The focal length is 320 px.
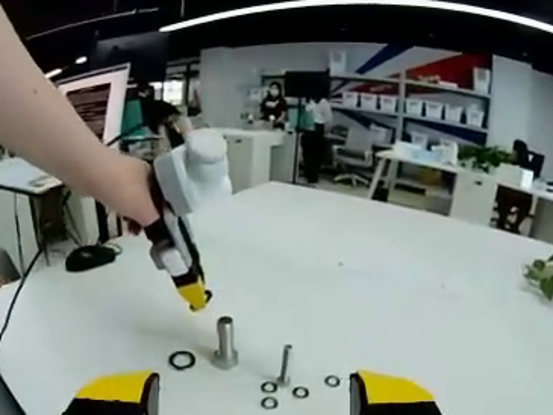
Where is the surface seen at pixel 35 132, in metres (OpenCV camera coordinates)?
(-0.187, -0.064, 0.194)

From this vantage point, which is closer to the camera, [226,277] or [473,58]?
[226,277]

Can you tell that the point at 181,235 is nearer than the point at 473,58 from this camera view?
Yes

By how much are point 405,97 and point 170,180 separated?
549.7cm

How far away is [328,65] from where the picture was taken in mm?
5406

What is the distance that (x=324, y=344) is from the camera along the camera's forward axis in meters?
0.413

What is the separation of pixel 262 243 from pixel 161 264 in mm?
429

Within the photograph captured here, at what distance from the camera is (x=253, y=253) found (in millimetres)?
681

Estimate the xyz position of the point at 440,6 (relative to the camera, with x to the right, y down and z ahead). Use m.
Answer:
(1.956, -2.367, 2.830)

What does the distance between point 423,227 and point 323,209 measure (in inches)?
13.11

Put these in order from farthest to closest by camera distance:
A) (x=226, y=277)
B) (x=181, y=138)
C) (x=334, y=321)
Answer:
1. (x=226, y=277)
2. (x=334, y=321)
3. (x=181, y=138)

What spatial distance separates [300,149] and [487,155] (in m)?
2.556

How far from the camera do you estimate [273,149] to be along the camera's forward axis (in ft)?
14.090

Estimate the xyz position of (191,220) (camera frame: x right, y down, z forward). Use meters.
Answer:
(-0.233, 0.034, 0.858)

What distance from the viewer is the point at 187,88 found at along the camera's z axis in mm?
6160

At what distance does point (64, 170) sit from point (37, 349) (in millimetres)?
285

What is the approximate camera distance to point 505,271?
65.4 cm

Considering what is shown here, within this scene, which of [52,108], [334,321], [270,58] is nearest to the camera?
[52,108]

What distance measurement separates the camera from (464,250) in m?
0.778

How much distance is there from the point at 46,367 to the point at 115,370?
10.1cm

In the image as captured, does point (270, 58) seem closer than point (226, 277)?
No

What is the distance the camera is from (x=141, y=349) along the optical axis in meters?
0.365

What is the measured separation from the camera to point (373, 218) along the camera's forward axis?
97.6cm
